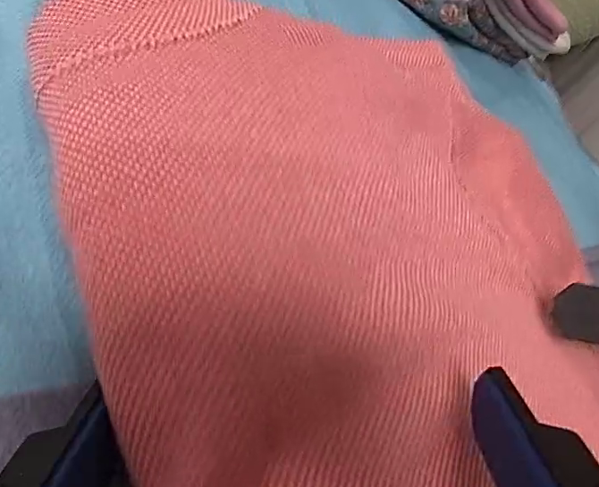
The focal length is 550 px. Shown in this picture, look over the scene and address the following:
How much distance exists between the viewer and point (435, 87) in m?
0.213

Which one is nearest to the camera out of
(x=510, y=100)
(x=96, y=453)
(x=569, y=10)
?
(x=96, y=453)

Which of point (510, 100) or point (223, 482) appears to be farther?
point (510, 100)

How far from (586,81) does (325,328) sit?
4.144 feet

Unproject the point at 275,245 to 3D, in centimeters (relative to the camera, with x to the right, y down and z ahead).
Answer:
(-0.5, 0.0, 11.9)

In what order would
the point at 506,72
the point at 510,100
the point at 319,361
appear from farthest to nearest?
the point at 506,72 > the point at 510,100 > the point at 319,361

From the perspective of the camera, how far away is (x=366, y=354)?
0.116 metres

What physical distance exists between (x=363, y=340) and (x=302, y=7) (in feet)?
0.585

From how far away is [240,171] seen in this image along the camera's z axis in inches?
4.86

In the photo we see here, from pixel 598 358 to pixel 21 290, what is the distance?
18.4 centimetres

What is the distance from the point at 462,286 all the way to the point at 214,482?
0.288 feet

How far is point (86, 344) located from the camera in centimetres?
10.7

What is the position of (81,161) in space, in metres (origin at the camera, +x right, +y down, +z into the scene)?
(-0.046, -0.017, 0.110)

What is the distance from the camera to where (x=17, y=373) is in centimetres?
9.5

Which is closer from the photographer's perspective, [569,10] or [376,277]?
[376,277]

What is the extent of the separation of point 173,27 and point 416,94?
0.098 meters

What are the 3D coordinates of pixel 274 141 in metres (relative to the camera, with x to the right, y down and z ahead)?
(-0.006, -0.025, 0.134)

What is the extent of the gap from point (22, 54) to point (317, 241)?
99 millimetres

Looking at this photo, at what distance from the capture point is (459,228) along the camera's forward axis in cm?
16.4

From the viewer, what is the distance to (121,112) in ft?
0.382

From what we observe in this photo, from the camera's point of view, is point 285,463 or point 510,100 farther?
point 510,100

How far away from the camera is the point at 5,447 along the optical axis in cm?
8.6

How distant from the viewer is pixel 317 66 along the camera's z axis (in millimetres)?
161
